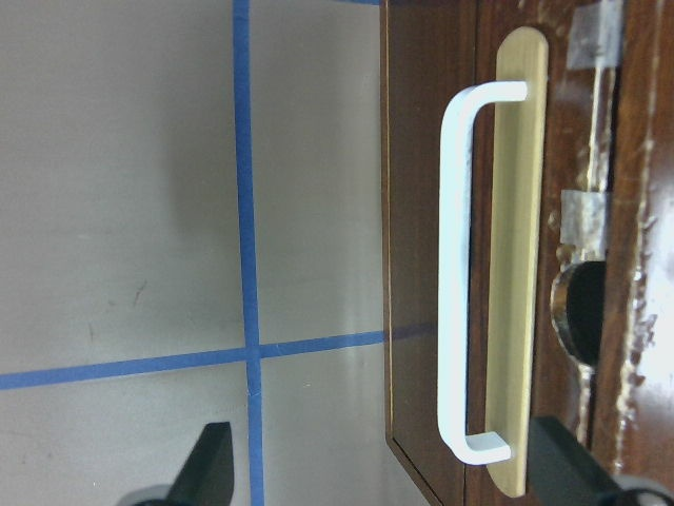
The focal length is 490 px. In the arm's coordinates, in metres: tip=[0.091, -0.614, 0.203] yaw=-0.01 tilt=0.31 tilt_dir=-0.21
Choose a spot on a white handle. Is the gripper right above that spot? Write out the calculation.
White handle: at (478, 448)
Spot straight below the gripper: (276, 293)
Error right in the picture ≈ 0.063 m
Error up in the picture ≈ -0.040 m
Picture right, in the arm's axes = (cos(yaw), sin(yaw)) = (cos(-0.01), sin(-0.01)) = (1.000, -0.010)
Picture up, in the arm's axes = (-sin(yaw), cos(yaw)) = (0.010, 1.000)
Move = error right * picture right + error up * picture up = 0.063 * (1.000, -0.010) + (-0.040) * (0.010, 1.000) = (0.063, -0.041) m
New position = tip + move = (0.091, -0.614) + (0.063, -0.041) = (0.154, -0.655) m
Length of the move = sqrt(0.063^2 + (-0.041)^2) = 0.075 m
Lined up (within 0.02 m)? 0.075 >= 0.02, so no
